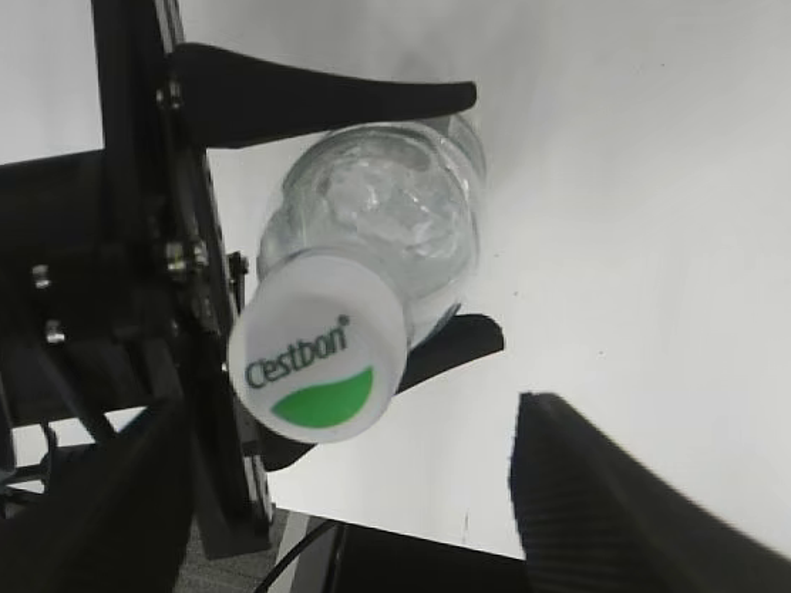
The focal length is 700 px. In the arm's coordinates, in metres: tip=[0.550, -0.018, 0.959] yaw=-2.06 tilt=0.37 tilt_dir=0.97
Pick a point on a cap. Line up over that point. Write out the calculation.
Cap: at (317, 366)
Going straight down, the gripper lands at: (365, 428)
Error right in the picture ≈ -0.008 m
Error up in the picture ≈ 0.013 m
Picture right, in the arm's axes = (cos(yaw), sin(yaw)) = (cos(-2.06), sin(-2.06)) = (-0.470, -0.883)
Picture up, in the arm's axes = (-sin(yaw), cos(yaw)) = (0.883, -0.470)
Move = error right · picture right + error up · picture up = -0.008 · (-0.470, -0.883) + 0.013 · (0.883, -0.470) = (0.015, 0.001) m
Goal = tip + move = (0.550, -0.018) + (0.015, 0.001) = (0.565, -0.017) m
Length of the move = √(0.015² + 0.001²) = 0.015 m
Lined up before moving (within 0.02 m)? 0.015 < 0.02, so yes
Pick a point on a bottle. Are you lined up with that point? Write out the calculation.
Bottle: at (386, 214)
Going straight down, the gripper lands at: (365, 428)
Error right in the picture ≈ -0.014 m (as if seen from straight overhead; perspective puts the point's pixel right of the landing spot)
Error up in the picture ≈ 0.024 m
Picture right, in the arm's axes = (cos(yaw), sin(yaw)) = (cos(-2.06), sin(-2.06)) = (-0.470, -0.883)
Picture up, in the arm's axes = (-sin(yaw), cos(yaw)) = (0.883, -0.470)
Move = error right · picture right + error up · picture up = -0.014 · (-0.470, -0.883) + 0.024 · (0.883, -0.470) = (0.028, 0.001) m
Goal = tip + move = (0.550, -0.018) + (0.028, 0.001) = (0.578, -0.017) m
Length of the move = √(0.028² + 0.001²) = 0.028 m
Lined up (within 0.02 m)? 0.028 ≥ 0.02, so no
